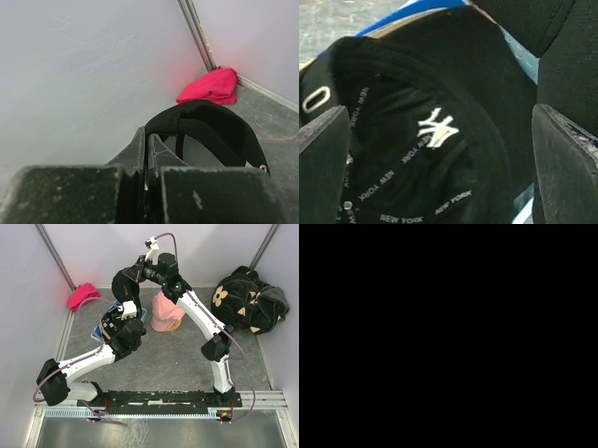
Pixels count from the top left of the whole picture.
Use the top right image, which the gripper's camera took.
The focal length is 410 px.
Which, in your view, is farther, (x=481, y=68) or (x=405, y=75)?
(x=481, y=68)

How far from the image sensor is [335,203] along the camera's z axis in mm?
130

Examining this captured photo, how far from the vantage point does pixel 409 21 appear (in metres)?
0.35

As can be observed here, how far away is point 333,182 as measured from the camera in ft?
0.42

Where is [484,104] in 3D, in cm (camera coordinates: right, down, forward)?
(3.2, -0.7, 37.5)

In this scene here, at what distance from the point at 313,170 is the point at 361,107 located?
10.20 inches

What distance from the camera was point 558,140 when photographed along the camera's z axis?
11.5 cm

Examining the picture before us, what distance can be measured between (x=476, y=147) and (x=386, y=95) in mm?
91

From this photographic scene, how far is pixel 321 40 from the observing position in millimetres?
491

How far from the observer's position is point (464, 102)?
37.2cm

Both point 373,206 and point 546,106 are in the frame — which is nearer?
point 546,106

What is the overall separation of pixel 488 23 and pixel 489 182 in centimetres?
15.5

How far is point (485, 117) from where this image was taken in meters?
0.37

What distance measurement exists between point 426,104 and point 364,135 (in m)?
0.06

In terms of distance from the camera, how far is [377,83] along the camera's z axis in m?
0.36

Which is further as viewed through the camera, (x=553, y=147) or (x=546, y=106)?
(x=546, y=106)

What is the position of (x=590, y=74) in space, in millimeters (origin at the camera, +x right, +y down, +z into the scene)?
(44, -12, 128)
